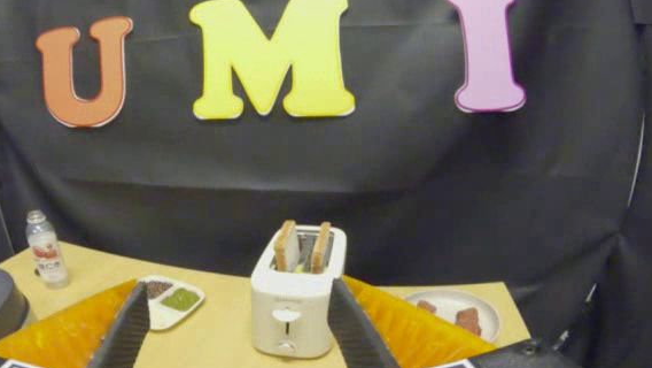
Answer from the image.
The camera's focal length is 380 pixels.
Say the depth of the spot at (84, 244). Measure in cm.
85.3 centimeters
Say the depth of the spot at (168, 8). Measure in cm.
69.5 centimeters
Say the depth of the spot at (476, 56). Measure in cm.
68.5 centimeters
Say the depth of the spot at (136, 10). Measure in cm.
68.4 centimeters
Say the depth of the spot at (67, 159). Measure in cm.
77.1 centimeters
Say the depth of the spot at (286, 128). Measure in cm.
77.0 centimeters
